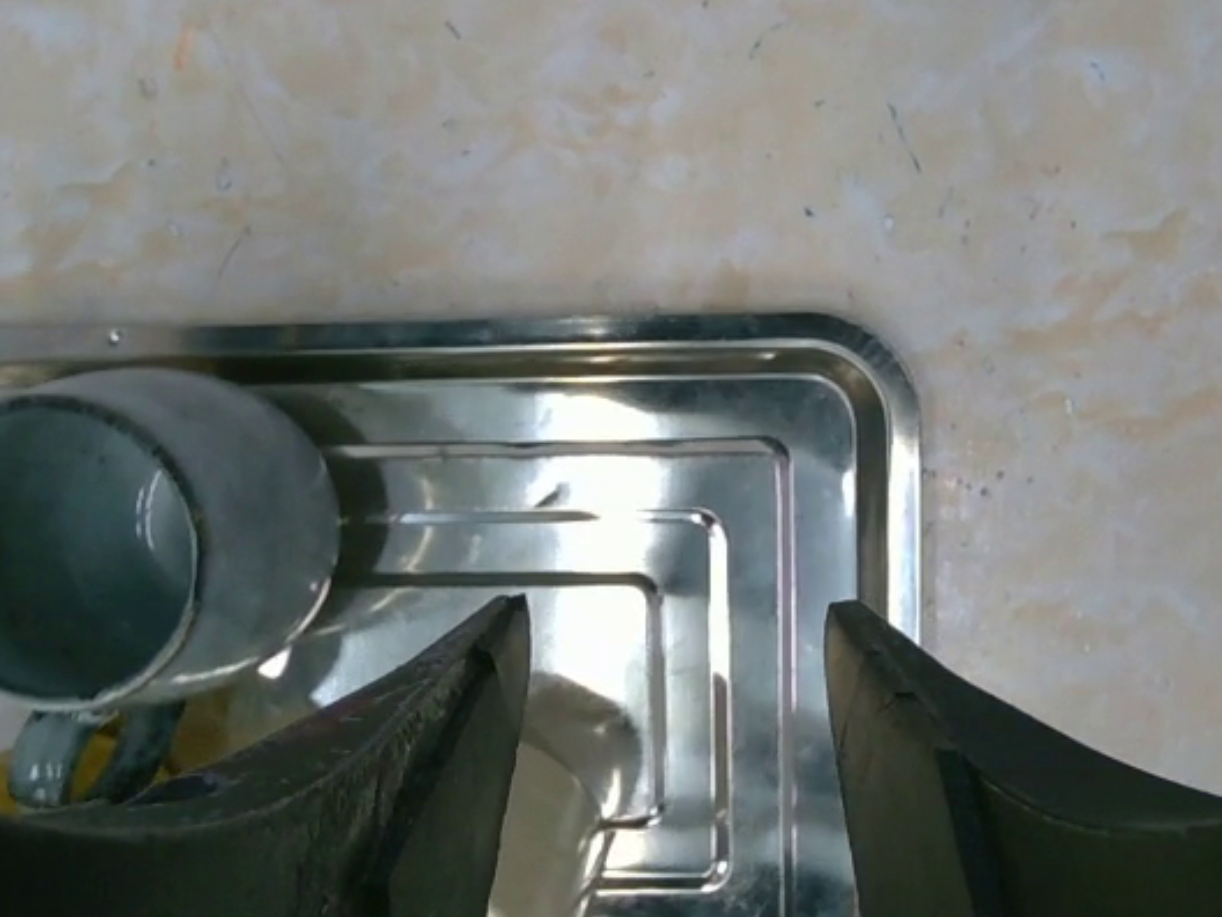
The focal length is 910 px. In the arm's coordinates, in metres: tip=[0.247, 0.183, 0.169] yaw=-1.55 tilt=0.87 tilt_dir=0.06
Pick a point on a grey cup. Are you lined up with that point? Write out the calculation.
Grey cup: at (123, 538)
Going straight down, the gripper lands at: (708, 556)
Gap right in the picture ~ -0.182 m
Gap up in the picture ~ 0.007 m
Picture right, in the arm's axes = (cos(yaw), sin(yaw)) = (cos(-1.55), sin(-1.55)) = (0.021, -1.000)
Picture up, in the arm's axes = (-sin(yaw), cos(yaw)) = (1.000, 0.021)
Move = gap right * picture right + gap up * picture up = -0.182 * (0.021, -1.000) + 0.007 * (1.000, 0.021) = (0.003, 0.182) m
Target = tip + move = (0.247, 0.183) + (0.003, 0.182) = (0.250, 0.365) m
Length of the move = sqrt(0.003**2 + 0.182**2) = 0.182 m
Lined up (within 0.02 m)? 0.182 >= 0.02, so no
